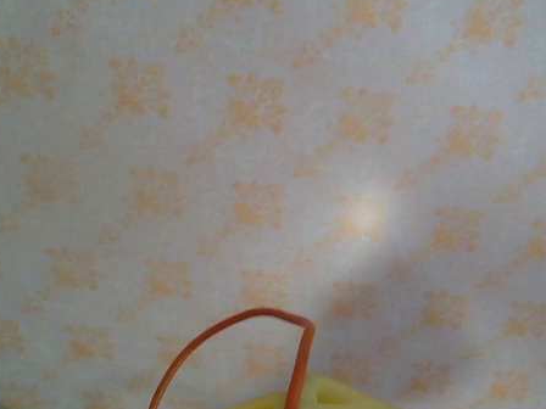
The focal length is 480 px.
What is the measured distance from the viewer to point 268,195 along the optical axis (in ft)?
1.437

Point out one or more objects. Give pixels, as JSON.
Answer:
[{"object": "red-orange cable", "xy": [294, 398]}]

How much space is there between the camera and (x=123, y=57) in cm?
39.0

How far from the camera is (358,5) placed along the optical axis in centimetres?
37.0

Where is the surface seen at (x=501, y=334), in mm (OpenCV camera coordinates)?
(245, 139, 498)

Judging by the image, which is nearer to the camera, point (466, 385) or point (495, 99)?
point (495, 99)

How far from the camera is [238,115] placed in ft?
1.337

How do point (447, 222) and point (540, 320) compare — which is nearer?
point (447, 222)

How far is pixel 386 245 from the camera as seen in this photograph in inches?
17.99

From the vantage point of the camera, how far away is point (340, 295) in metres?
0.481

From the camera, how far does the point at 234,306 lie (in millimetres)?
489

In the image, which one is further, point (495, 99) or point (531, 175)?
point (531, 175)

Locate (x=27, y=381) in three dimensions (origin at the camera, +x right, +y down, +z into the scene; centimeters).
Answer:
(-27.4, 19.8, 53.3)

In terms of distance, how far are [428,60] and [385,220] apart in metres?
0.146

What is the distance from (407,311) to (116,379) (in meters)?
0.329

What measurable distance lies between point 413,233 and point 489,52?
0.169m

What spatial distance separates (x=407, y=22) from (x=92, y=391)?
49.9cm

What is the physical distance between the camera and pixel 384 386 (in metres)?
0.533
